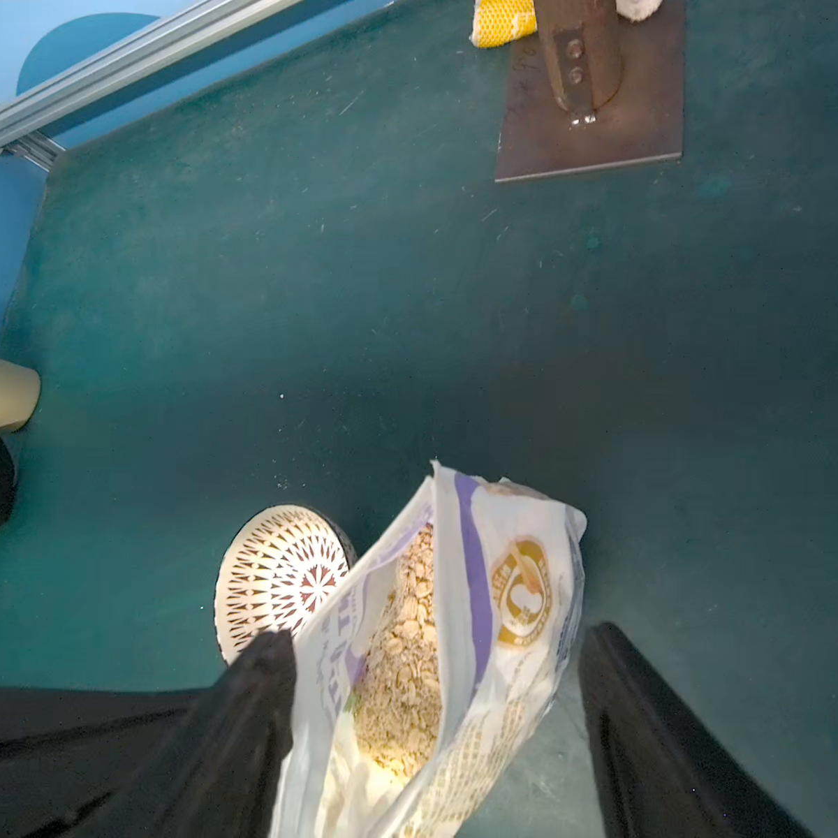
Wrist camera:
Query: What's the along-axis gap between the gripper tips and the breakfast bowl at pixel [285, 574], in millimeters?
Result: ~206mm
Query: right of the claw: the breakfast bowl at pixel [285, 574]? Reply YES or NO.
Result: NO
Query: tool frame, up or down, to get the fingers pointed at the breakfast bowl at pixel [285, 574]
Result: down
